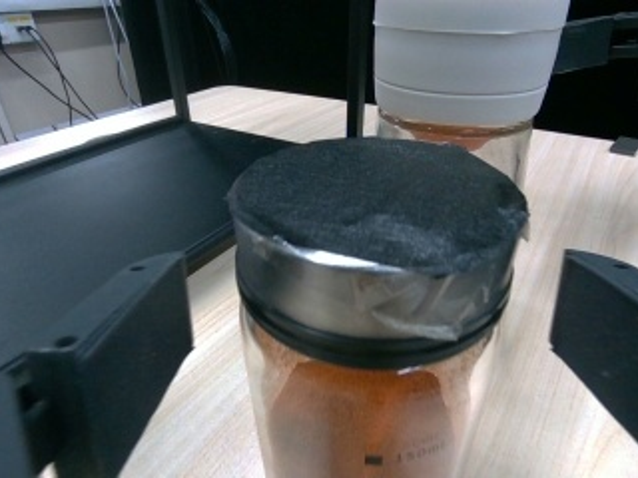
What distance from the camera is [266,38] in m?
1.288

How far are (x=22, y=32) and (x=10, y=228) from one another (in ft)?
4.659

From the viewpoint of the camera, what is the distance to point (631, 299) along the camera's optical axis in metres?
0.074

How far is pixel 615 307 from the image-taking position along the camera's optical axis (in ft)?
0.254

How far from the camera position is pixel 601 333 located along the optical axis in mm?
81

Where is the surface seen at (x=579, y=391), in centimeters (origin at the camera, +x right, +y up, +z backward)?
(11.5, -6.7, -18.5)

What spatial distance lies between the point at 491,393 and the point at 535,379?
0.077 feet

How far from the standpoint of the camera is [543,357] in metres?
0.202

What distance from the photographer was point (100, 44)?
1.572 m

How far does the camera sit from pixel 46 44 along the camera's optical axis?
4.697 feet

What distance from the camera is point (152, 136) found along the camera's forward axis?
0.478 metres

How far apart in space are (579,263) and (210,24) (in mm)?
1500

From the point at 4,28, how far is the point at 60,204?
1.378 metres

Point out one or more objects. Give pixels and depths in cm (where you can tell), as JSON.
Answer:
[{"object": "dark lid", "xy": [375, 206]}, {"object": "black two-level metal rack", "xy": [24, 230], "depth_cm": 30.6}]

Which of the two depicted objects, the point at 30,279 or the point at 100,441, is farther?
the point at 30,279

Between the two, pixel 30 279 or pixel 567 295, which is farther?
pixel 30 279

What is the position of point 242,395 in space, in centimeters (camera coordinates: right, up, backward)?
(-3.4, -6.9, -19.2)

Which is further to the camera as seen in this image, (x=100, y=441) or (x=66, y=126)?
(x=66, y=126)
